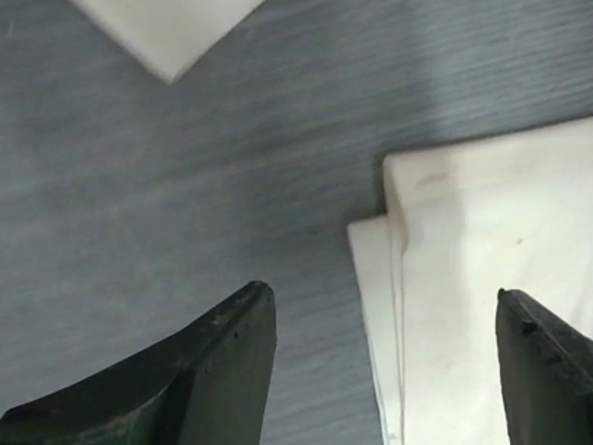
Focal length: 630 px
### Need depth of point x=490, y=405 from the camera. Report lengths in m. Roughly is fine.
Around 0.20m.

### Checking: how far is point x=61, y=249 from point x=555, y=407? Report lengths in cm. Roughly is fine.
My estimate is 14cm.

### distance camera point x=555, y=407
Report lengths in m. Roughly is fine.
Looks like 0.09m.

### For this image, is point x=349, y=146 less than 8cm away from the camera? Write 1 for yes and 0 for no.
0

